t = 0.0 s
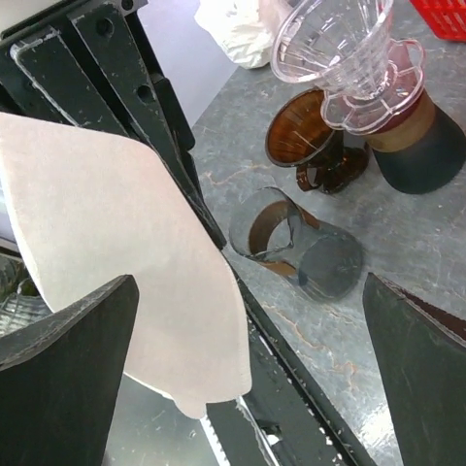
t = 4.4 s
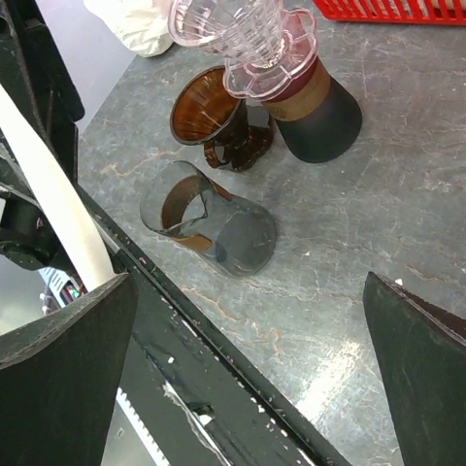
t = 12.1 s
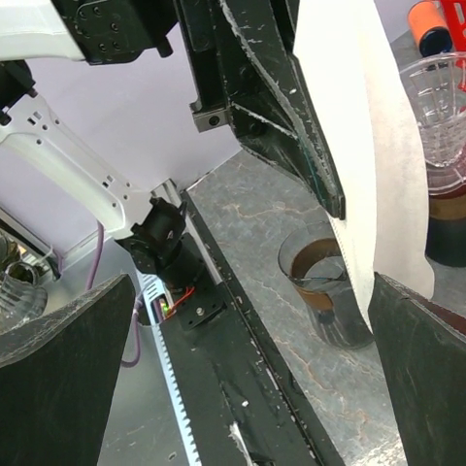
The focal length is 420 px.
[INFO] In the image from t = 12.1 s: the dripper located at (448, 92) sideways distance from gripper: Right by 18.3 centimetres.
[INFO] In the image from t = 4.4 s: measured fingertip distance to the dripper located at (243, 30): 22.8 centimetres.
